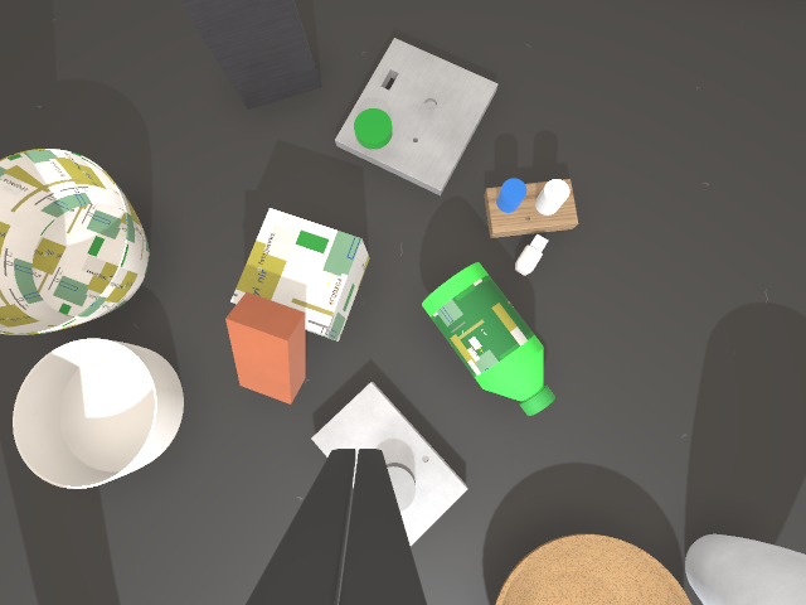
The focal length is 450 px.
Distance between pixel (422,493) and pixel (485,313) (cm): 17.4
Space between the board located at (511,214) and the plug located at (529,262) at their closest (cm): 0.5
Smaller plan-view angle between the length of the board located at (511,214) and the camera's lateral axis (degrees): 6
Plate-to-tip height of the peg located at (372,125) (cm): 1.2
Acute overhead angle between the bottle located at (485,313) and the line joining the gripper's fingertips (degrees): 55
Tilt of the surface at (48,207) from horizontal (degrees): 68
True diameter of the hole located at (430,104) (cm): 1.3
